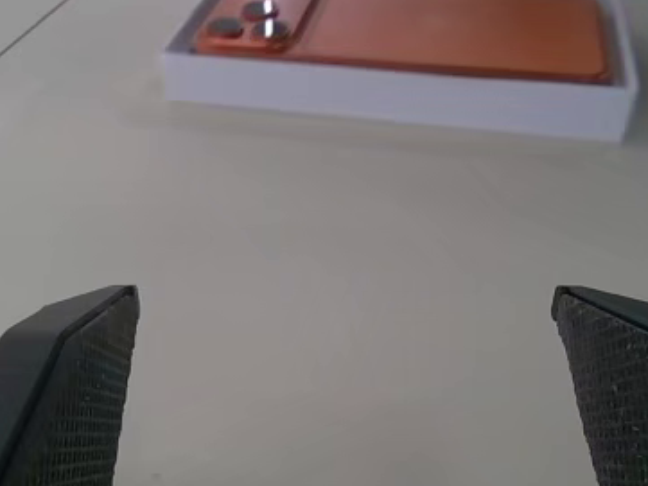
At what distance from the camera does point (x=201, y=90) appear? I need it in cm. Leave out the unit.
28.3
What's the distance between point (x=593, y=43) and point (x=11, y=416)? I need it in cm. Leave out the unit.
26.3
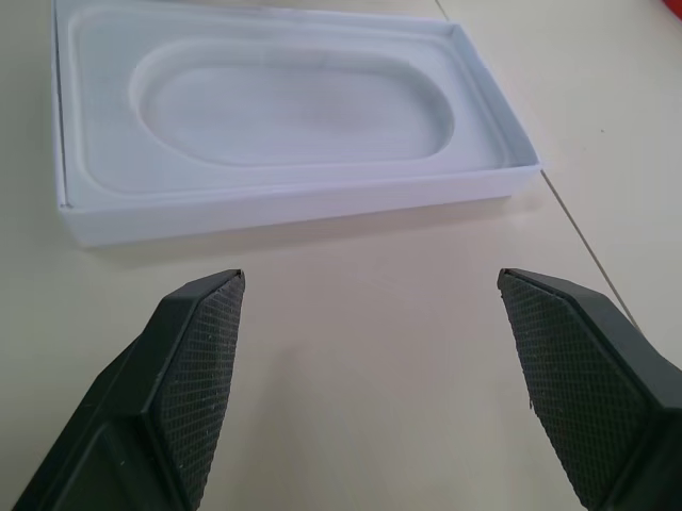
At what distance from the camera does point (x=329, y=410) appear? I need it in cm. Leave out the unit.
11.6
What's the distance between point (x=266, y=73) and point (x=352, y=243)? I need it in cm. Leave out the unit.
9.8
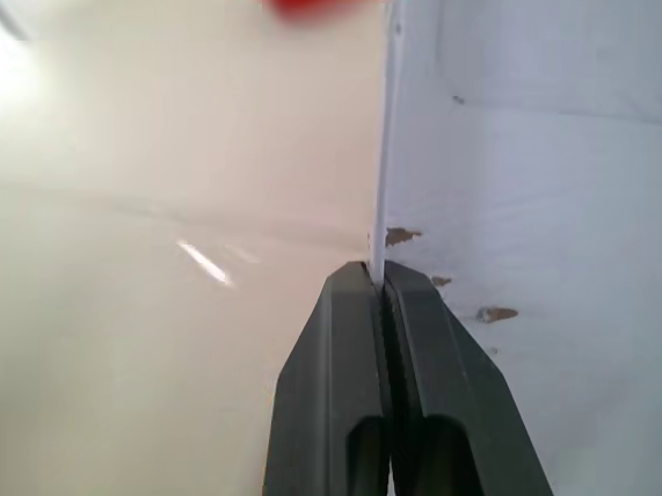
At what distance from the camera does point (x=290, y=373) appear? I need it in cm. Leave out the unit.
6.7
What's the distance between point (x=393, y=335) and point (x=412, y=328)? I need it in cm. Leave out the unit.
0.3
